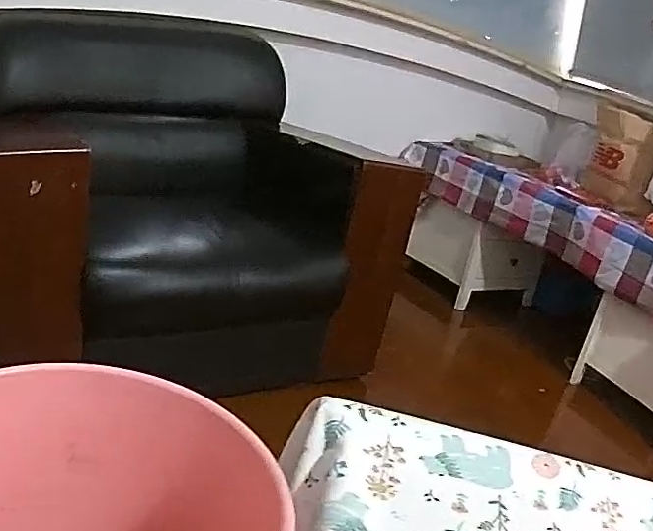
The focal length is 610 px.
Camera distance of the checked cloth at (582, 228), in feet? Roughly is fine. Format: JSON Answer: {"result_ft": 6}
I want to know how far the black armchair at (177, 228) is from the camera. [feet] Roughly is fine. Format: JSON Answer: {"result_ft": 4}
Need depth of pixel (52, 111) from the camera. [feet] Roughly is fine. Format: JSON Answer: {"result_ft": 4}
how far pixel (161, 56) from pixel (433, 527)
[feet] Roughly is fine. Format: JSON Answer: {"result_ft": 5}
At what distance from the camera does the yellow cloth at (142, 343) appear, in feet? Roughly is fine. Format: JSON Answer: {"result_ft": null}
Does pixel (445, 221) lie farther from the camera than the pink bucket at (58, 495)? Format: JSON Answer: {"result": true}
